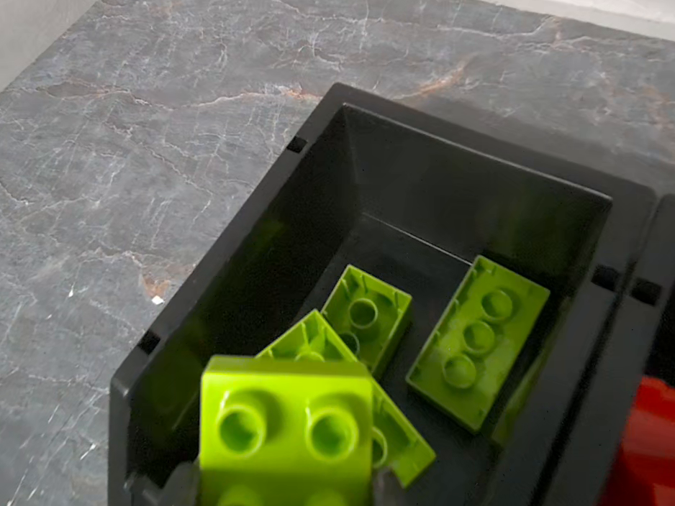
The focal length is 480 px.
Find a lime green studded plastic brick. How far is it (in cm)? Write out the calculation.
Location: (460, 369)
Edges: (440, 407), (512, 271)
Apparent span = √((512 - 440)² + (407 - 271)²) = 154 px
True span ≈ 6.3 cm
Distance = focal length · true span / apparent span = 480 · 6.3 / 154 = 19.6 cm
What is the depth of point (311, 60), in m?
0.34
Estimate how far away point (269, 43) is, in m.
0.36
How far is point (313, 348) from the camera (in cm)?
18.5
